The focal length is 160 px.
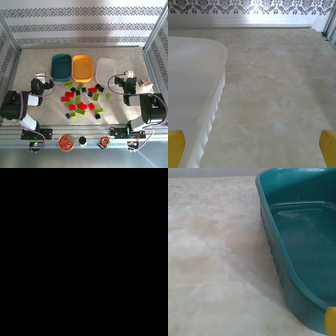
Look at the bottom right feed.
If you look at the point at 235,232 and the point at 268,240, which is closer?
the point at 268,240

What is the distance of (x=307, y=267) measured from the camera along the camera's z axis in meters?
0.199

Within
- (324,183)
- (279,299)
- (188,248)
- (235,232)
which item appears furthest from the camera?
(324,183)

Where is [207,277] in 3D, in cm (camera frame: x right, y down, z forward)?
(-5.2, 3.0, 18.5)

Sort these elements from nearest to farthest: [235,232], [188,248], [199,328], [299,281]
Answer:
1. [299,281]
2. [199,328]
3. [188,248]
4. [235,232]

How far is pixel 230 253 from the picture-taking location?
0.213m

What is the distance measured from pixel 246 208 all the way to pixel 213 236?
91mm

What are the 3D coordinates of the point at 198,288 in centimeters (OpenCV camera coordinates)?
(-6.0, 4.1, 17.5)

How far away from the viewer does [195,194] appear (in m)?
0.320

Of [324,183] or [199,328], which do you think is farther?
[324,183]

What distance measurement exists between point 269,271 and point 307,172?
0.177m

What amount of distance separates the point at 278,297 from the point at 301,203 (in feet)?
0.620

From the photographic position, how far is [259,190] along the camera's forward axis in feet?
0.645

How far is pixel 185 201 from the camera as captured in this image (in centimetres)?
30.2

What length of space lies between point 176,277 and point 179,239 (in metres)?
0.069

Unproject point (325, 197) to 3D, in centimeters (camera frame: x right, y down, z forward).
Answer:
(12.8, -9.5, 28.5)

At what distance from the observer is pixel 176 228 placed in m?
0.246

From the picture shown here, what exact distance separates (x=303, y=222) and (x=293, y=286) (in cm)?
17.6

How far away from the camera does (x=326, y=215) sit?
27.7 cm

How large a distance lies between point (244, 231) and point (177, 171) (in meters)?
0.278

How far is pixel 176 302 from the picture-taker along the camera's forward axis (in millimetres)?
162

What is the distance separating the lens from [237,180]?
374 millimetres
